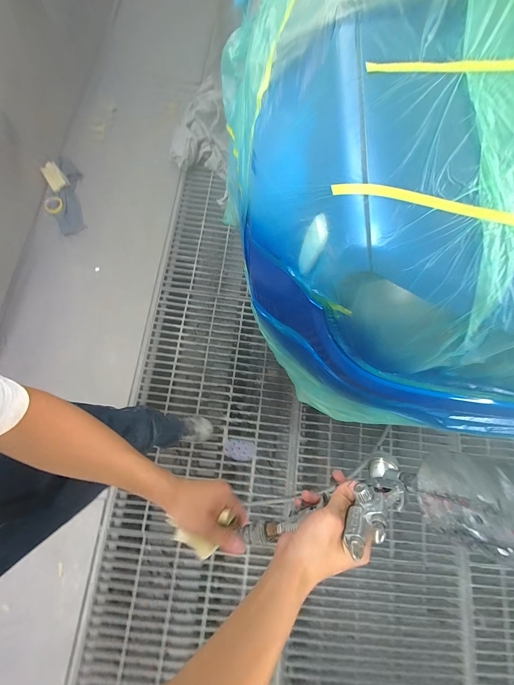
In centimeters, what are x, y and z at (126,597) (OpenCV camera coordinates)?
(-53.0, 103.7, 101.8)

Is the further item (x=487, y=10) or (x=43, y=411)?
(x=487, y=10)

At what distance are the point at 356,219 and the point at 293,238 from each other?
0.154 m

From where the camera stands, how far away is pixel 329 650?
1.016 m

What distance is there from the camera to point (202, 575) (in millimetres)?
1037

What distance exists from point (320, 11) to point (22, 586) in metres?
1.899

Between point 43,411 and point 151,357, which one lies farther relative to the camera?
point 151,357

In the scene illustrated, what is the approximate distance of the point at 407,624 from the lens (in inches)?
41.39

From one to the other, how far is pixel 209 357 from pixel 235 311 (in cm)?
27.6

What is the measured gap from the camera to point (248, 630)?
24.2 cm

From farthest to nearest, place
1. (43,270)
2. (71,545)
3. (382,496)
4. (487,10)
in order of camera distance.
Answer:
(43,270)
(71,545)
(487,10)
(382,496)

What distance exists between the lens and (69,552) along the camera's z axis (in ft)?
3.368

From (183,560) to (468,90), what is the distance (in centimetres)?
157.7

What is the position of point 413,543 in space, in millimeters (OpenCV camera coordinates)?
(705, 905, 1126)

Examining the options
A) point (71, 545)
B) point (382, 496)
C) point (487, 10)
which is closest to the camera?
point (382, 496)

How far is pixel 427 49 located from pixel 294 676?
1.873 meters

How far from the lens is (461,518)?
0.228 metres

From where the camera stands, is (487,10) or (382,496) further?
(487,10)

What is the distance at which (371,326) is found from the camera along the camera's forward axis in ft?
1.629

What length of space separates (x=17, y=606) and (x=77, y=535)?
0.910ft

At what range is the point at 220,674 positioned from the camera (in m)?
0.220

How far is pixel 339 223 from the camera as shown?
42.3 cm

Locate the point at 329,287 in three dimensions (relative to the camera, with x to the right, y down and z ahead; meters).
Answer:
(0.142, -0.108, 0.494)
